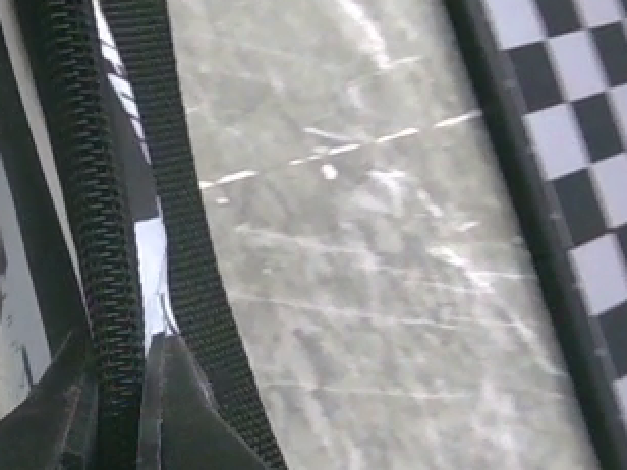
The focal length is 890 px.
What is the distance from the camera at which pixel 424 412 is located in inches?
16.85

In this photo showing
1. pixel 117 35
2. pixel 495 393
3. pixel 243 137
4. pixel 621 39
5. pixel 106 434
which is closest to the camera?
pixel 106 434

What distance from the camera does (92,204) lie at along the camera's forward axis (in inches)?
4.45

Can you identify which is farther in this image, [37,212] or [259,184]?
[259,184]

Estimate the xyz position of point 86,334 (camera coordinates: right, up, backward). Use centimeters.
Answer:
(-3.4, -1.5, -12.9)

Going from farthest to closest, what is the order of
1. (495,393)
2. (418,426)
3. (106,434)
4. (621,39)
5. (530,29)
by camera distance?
(621,39) > (530,29) > (495,393) > (418,426) > (106,434)

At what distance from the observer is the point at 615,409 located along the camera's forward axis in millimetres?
477

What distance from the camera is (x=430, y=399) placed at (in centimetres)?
43.2

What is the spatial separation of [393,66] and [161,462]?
0.388 meters

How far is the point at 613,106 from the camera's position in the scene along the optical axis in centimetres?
51.8

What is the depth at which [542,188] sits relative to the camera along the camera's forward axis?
473mm

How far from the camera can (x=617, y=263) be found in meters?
0.496

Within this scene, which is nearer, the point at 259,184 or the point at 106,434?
the point at 106,434

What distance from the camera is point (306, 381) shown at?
39.1 cm

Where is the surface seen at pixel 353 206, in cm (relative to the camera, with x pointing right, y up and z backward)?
(1.6, 1.3, -42.4)

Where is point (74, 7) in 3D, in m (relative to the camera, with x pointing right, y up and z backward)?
(-0.031, 0.030, -0.112)

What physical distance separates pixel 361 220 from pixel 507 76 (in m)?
0.116

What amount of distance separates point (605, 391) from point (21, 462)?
431 millimetres

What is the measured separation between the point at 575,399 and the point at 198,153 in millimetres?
247

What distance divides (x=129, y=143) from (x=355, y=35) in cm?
33.9

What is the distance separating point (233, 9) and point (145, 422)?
328 millimetres

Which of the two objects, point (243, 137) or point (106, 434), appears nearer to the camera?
point (106, 434)

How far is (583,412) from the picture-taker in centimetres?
48.8
